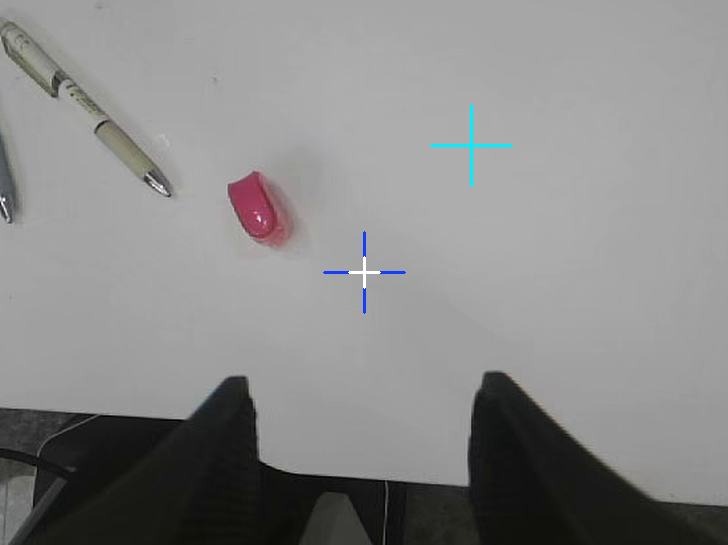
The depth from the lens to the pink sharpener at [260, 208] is 330 mm.
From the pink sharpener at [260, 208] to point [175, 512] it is 264 mm.
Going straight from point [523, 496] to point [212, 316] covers 296 mm.
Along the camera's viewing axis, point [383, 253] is 360 mm out.
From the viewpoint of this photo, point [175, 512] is 75 mm away.
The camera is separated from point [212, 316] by 366 mm.
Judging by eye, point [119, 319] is 370 mm from the camera.
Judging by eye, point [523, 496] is 90 mm from the camera.
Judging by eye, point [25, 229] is 376 mm from the camera.
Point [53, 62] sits 375 mm from the camera.
